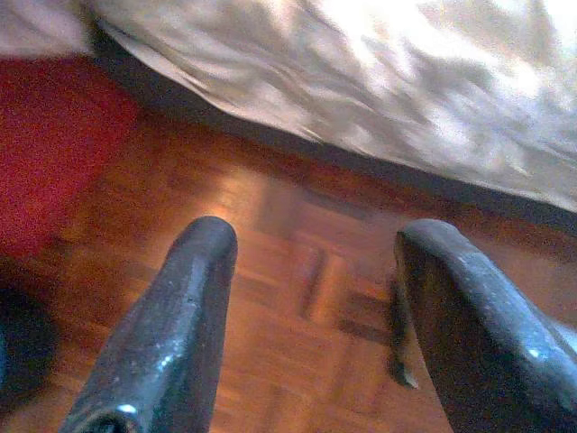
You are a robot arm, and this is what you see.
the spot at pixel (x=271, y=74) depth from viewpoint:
37.1 centimetres
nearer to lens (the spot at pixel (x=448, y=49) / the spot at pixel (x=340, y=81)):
the spot at pixel (x=448, y=49)
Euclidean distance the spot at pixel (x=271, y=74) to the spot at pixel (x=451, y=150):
22.6 centimetres
